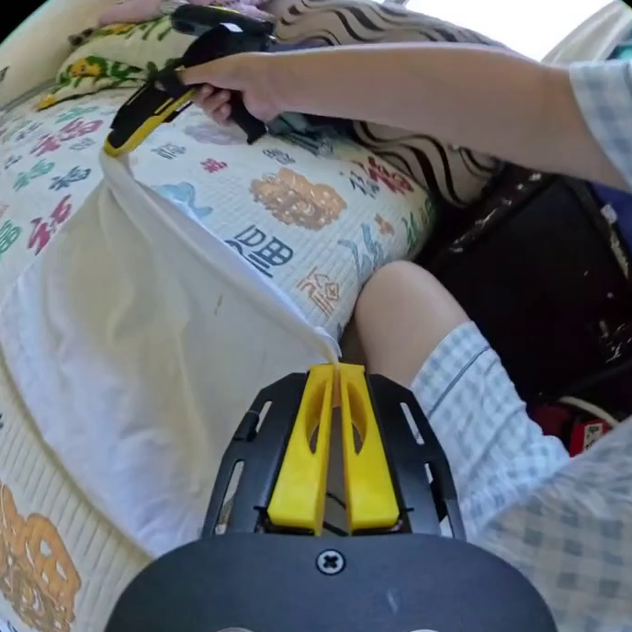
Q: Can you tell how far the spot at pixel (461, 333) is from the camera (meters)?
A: 0.266 m
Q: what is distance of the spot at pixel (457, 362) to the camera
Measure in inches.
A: 9.7 in
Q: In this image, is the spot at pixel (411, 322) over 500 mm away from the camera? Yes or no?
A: no
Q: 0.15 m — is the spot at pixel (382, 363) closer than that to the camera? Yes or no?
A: no
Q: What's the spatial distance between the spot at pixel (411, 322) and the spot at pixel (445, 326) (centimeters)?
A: 4.2 cm
